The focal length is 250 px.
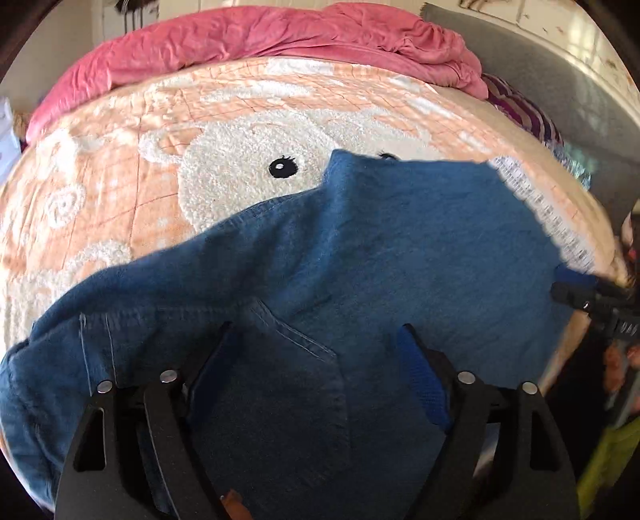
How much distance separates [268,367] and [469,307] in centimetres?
11.6

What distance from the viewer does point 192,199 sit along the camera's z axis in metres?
0.159

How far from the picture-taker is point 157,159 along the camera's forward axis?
0.602 ft

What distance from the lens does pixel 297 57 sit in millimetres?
526

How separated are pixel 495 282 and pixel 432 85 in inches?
33.17

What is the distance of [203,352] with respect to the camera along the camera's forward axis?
0.258ft

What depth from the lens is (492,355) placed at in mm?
111

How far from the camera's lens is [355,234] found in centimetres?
13.3

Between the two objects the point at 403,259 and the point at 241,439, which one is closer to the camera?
the point at 241,439

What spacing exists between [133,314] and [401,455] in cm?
13.2

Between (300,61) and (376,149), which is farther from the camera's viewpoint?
(300,61)

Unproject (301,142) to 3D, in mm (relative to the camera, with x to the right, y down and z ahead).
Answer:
(-15, -119, 221)

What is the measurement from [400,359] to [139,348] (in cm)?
11.9

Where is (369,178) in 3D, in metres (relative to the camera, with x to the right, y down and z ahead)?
(0.036, -0.060, 0.162)

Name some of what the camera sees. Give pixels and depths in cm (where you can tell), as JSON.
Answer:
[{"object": "blanket", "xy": [100, 191]}, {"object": "pants", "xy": [360, 248], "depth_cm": 13.2}]

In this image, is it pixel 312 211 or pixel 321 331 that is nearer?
pixel 321 331

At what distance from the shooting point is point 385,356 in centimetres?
10.6

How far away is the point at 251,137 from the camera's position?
0.217 meters
